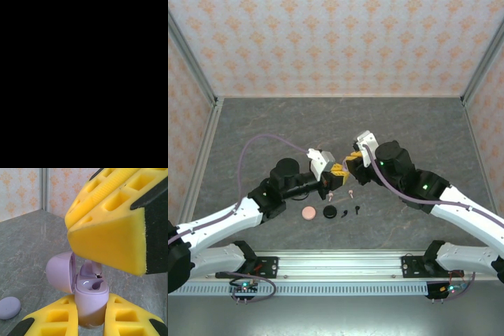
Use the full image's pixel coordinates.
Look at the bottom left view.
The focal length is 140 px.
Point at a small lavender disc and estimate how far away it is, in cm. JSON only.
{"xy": [7, 308], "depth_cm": 29.5}
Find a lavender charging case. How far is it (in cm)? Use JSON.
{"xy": [91, 299], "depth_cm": 7.2}
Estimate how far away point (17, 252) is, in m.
0.466
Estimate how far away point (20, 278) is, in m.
0.385
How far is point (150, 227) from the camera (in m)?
0.052
